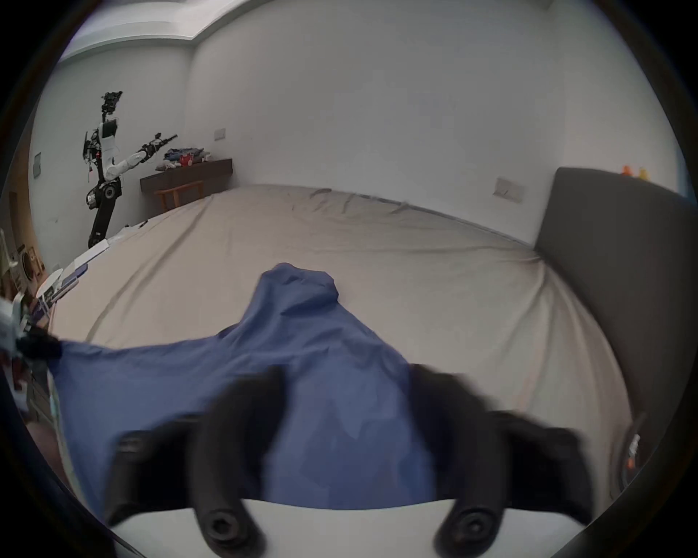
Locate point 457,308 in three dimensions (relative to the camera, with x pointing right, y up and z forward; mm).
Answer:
(197, -52, 342)

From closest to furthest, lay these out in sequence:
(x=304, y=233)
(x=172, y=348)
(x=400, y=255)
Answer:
(x=172, y=348) < (x=400, y=255) < (x=304, y=233)

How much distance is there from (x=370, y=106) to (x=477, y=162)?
63.8cm

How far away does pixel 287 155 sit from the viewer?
1.199m

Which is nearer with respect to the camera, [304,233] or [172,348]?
[172,348]

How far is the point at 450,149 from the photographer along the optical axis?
0.838 meters

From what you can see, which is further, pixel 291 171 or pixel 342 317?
pixel 291 171

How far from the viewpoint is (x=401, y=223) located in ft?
2.282

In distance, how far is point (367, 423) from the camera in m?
0.181

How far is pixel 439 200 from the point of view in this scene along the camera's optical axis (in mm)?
1001

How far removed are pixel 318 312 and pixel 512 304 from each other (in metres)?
0.404

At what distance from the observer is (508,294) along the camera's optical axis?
1.255 feet

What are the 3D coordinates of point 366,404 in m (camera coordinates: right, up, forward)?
(0.020, -0.137, 0.200)

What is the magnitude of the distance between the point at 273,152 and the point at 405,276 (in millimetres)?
1368

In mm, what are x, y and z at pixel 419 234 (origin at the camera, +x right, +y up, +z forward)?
(224, 142, 621)

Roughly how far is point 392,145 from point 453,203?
18.03 inches

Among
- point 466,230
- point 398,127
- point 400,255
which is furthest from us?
point 398,127

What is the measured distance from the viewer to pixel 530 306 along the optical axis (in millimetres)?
347

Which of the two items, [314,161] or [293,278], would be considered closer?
[293,278]

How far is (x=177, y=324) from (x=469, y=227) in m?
0.993

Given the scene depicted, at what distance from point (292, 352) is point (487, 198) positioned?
115.0cm

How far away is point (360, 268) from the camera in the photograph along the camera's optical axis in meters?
0.434

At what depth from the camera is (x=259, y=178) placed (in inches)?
54.22
